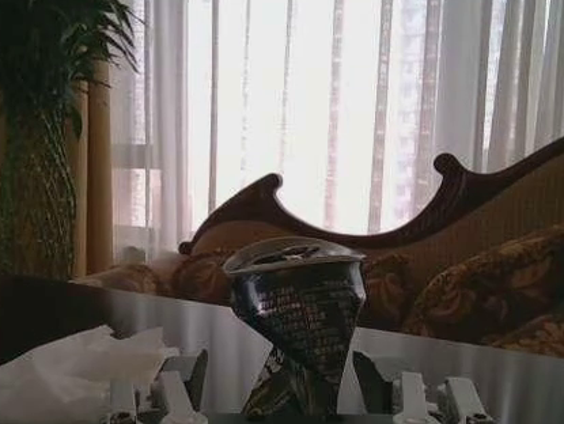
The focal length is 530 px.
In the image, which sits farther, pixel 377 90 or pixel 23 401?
pixel 377 90

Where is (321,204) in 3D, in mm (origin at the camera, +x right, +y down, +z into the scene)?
(165, -29, 2267)

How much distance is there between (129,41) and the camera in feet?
6.87

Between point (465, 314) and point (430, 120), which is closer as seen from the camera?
point (465, 314)

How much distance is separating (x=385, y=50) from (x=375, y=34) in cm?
7.7

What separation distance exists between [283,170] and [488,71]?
86.7 centimetres

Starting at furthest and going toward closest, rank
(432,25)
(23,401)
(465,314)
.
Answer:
1. (432,25)
2. (465,314)
3. (23,401)

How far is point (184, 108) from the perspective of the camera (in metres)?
2.48

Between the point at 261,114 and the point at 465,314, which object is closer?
the point at 465,314

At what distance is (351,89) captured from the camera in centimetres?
218.7

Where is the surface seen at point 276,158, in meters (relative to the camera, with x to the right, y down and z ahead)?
(-0.025, -0.229, 2.321)

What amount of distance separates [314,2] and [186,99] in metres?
0.71

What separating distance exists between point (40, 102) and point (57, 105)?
0.07 m

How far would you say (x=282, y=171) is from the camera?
2.29 metres

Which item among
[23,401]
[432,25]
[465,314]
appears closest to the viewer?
[23,401]

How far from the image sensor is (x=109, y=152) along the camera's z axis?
260.0cm

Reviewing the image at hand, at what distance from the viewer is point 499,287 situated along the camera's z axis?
123.4 centimetres

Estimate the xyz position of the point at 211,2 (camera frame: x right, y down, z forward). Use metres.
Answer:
(-0.313, -0.922, 2.385)

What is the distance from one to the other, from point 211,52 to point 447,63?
3.303ft

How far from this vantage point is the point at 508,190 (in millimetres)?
1463

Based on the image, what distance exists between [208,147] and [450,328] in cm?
151.8

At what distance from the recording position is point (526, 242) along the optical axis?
1.27m

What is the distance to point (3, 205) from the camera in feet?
6.33
